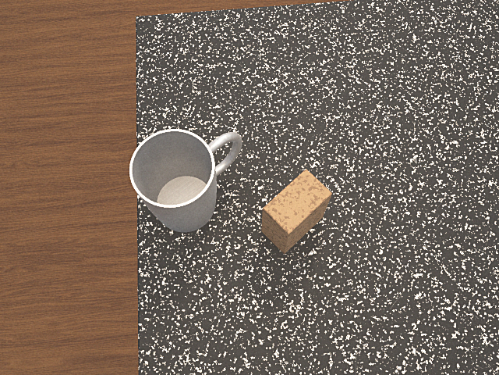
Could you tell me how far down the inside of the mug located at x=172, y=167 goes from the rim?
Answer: 4.0 inches.
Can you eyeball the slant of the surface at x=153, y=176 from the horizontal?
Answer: 86 deg.
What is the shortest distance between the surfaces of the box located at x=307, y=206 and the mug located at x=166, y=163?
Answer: 2.0 inches.
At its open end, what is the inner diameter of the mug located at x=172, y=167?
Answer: 3.0 inches.
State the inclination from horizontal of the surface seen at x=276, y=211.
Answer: 0 deg.
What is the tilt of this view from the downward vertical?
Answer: 21 deg.
